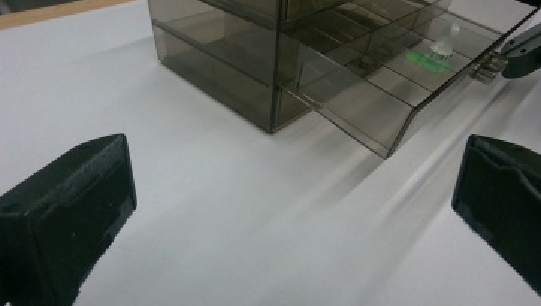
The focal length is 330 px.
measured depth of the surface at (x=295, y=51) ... 0.187 m
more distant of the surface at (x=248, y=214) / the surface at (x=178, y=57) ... The surface at (x=178, y=57)
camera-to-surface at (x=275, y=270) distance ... 0.146 m
